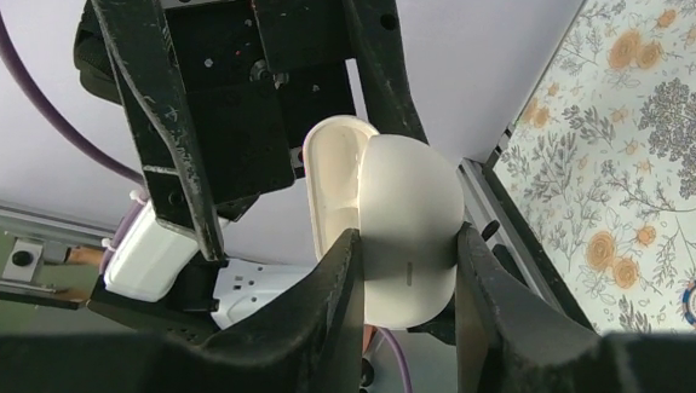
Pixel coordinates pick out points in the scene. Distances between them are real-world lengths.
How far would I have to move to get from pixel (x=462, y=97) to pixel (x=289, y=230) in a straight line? About 35 centimetres.
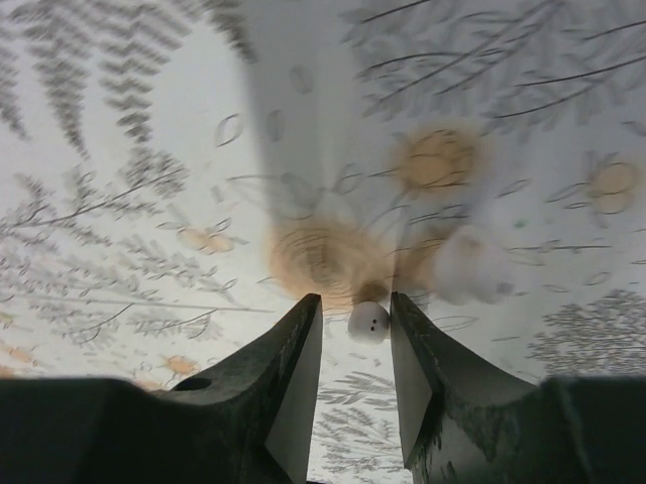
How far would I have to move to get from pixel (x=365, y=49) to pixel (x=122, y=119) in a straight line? About 7 centimetres.
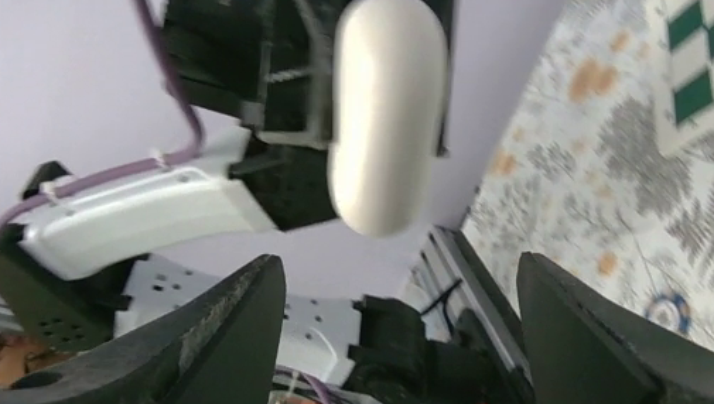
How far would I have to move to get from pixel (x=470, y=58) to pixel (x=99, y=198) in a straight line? About 53 centimetres.
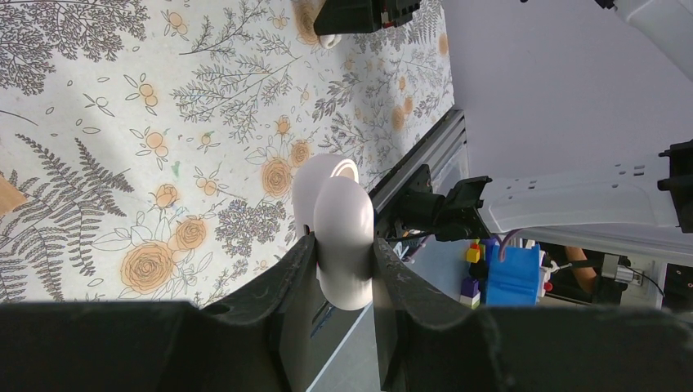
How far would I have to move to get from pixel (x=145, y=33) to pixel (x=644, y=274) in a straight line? About 115 centimetres.
